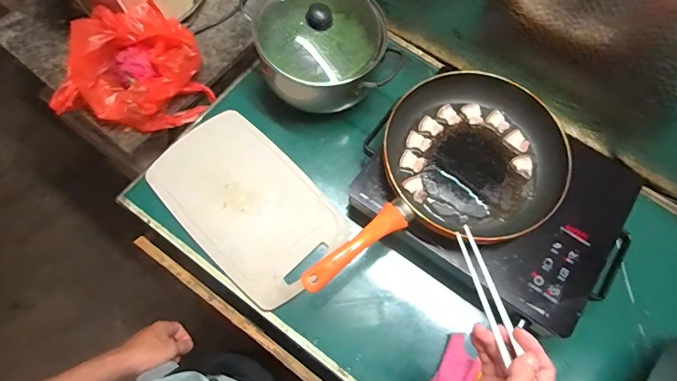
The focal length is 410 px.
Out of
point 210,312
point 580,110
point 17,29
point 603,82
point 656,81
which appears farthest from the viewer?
point 210,312

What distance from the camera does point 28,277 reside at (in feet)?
5.224

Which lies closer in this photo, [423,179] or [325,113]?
[423,179]

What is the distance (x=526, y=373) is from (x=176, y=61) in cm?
72.9

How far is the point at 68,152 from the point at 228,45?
48.68 inches

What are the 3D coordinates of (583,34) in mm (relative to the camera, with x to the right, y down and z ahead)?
(372, -238, 612)

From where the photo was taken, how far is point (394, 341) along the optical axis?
644mm

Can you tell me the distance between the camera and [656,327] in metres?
0.667

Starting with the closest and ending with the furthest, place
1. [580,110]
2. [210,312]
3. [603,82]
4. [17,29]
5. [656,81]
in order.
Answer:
[656,81]
[603,82]
[580,110]
[17,29]
[210,312]

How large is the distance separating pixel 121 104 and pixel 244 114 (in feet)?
0.719

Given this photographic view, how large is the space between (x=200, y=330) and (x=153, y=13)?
1095 mm

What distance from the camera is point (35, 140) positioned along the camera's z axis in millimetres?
1698

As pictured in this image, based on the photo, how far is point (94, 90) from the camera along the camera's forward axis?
0.780 meters

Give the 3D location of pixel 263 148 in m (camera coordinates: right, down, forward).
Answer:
(-0.134, -0.076, 0.736)

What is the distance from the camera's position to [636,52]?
0.578m

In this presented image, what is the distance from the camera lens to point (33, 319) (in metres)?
1.541

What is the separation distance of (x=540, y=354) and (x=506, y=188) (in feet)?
1.053

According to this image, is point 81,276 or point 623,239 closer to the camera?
point 623,239

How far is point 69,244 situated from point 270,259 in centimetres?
137.2

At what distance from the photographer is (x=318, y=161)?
75.4 centimetres

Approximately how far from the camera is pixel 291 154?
76.8 cm

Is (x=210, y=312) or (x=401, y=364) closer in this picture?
(x=401, y=364)

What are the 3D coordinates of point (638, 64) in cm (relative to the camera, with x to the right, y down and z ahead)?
(44.1, -18.5, 58.8)
